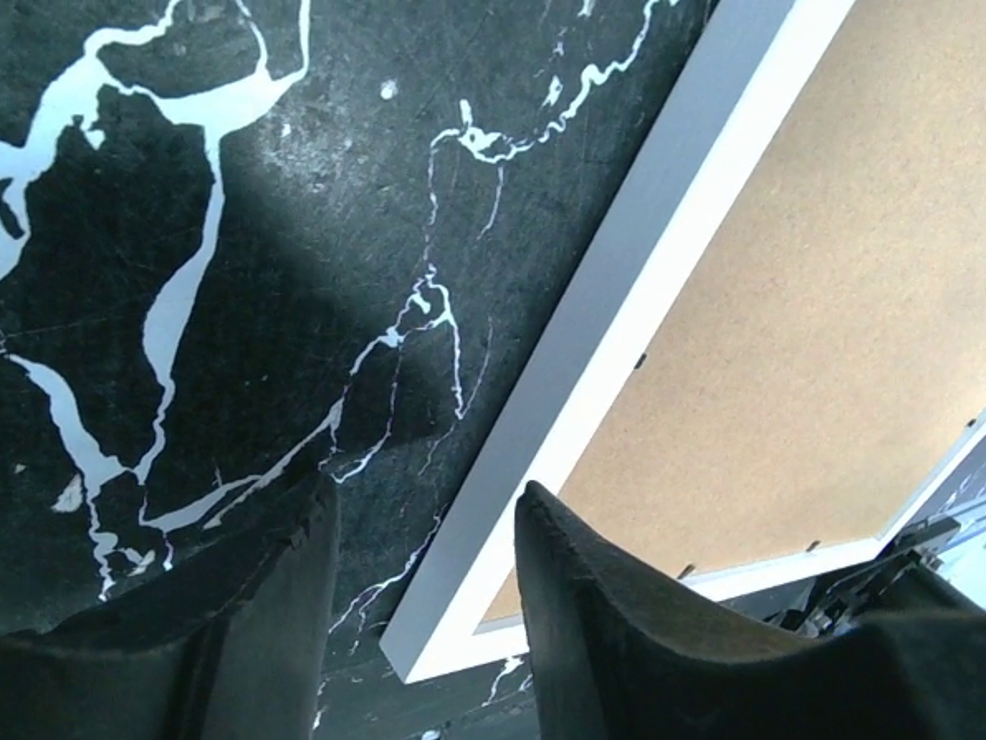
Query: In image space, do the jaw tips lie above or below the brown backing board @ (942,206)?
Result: Below
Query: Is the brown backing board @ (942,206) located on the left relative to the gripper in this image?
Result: No
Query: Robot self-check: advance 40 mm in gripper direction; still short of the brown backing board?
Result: Yes
